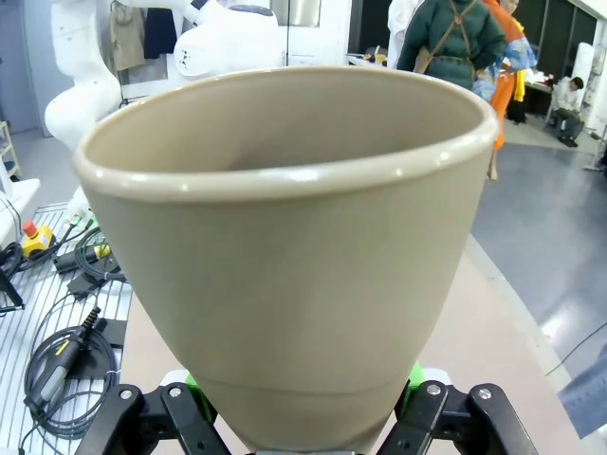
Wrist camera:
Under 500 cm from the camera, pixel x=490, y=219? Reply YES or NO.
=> YES
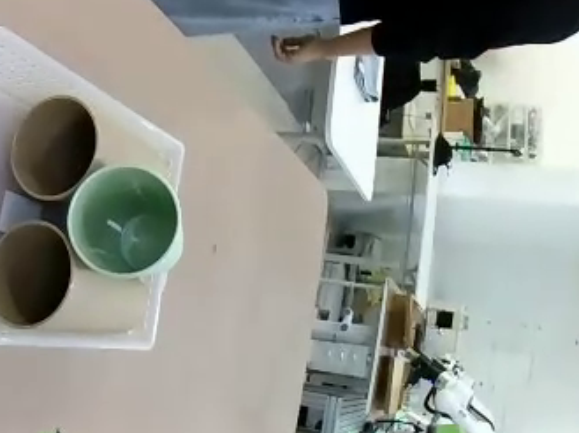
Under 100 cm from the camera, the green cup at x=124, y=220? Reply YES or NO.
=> YES
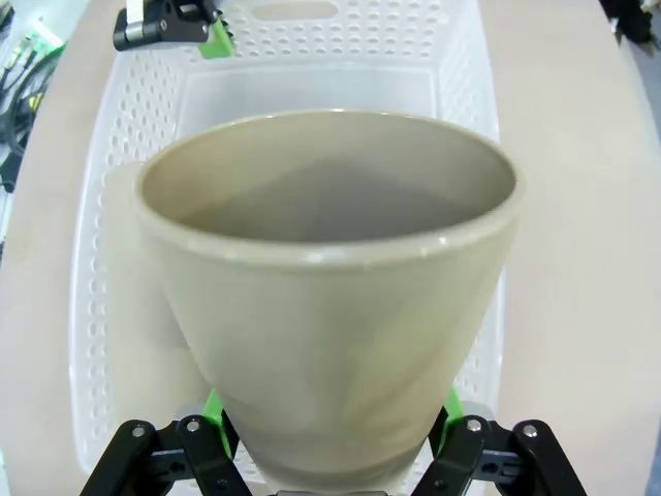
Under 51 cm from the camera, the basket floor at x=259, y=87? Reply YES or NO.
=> YES
